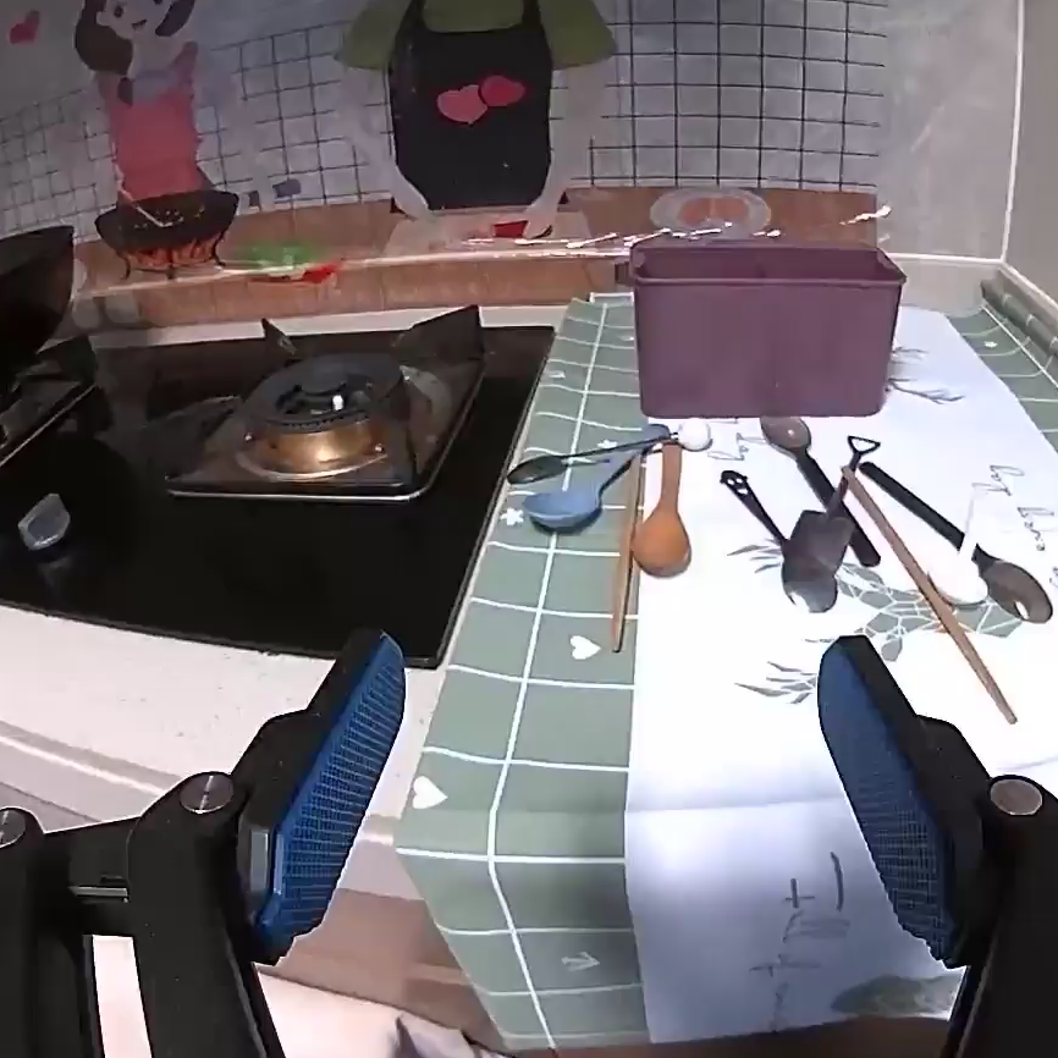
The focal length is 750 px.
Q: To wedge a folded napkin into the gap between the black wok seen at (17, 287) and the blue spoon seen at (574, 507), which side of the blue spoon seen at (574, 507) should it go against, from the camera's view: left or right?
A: left
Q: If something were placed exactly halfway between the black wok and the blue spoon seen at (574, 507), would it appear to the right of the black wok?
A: yes
